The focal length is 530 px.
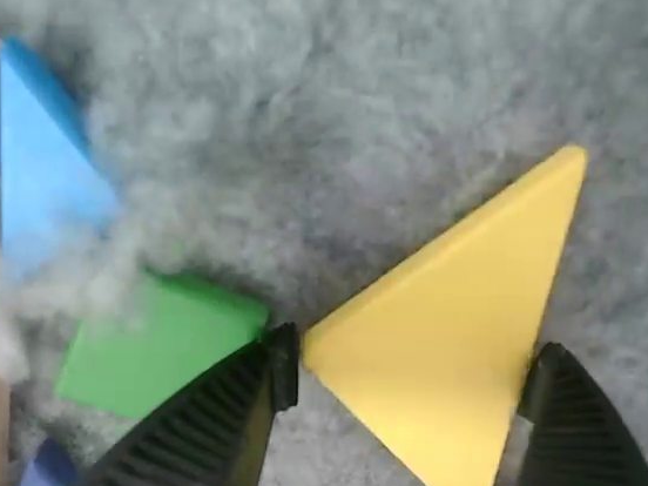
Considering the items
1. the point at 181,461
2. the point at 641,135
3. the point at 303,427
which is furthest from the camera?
the point at 303,427

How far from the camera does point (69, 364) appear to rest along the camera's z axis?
0.382 feet

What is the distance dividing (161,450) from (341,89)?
0.232 ft

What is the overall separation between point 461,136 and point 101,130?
69mm

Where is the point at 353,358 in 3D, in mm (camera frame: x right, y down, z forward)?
(6, 24, 111)

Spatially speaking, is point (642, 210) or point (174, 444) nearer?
point (174, 444)

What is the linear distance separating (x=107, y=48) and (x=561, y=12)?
0.082 meters

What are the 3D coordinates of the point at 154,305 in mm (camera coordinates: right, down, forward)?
(-36, 13, 111)

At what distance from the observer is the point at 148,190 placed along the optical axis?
0.342ft

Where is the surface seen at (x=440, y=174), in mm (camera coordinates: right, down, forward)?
(23, -14, 108)

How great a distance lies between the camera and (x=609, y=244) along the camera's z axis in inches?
4.48

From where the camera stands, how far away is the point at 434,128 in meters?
0.104

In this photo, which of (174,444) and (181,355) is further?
(181,355)

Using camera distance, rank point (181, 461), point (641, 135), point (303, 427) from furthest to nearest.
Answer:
point (303, 427) → point (641, 135) → point (181, 461)

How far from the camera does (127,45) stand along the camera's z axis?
0.098 meters

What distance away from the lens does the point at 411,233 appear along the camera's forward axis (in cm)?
11.3

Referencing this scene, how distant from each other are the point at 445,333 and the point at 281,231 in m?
0.040

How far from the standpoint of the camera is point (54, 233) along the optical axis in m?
0.105

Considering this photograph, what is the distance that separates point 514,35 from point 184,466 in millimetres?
93

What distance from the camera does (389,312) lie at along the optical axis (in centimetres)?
10.7

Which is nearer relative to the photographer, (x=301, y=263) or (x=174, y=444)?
(x=174, y=444)

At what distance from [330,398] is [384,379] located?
0.021 m

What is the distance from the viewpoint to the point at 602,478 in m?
0.083
